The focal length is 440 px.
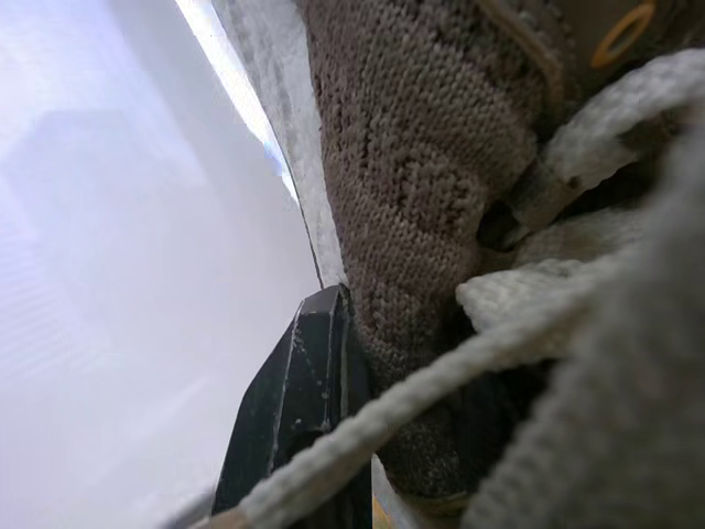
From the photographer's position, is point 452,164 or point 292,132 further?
point 292,132

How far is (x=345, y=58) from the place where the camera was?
61mm

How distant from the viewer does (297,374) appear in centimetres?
6.5

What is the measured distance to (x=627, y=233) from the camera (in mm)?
64

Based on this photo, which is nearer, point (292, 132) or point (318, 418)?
point (318, 418)

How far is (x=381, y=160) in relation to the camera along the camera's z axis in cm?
6.1

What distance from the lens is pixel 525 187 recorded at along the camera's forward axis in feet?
0.216

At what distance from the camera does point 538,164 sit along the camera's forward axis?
0.212 feet

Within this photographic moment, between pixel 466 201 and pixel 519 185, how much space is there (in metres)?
0.012

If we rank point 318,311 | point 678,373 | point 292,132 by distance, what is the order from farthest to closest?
point 292,132
point 318,311
point 678,373

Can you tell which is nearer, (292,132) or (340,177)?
(340,177)

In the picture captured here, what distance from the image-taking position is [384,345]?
0.236 ft

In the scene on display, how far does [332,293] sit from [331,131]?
0.088 ft

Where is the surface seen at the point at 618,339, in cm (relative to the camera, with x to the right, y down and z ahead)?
(3.1, 0.9, 5.1)

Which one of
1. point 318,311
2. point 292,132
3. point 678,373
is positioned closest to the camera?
point 678,373

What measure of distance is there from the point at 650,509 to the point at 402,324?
43 millimetres

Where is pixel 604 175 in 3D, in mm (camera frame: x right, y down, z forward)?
(36, -13, 62)

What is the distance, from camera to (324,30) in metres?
0.064

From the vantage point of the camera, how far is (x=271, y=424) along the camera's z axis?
0.062 metres

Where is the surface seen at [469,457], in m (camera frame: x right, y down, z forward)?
(0.019, 0.032, 0.070)
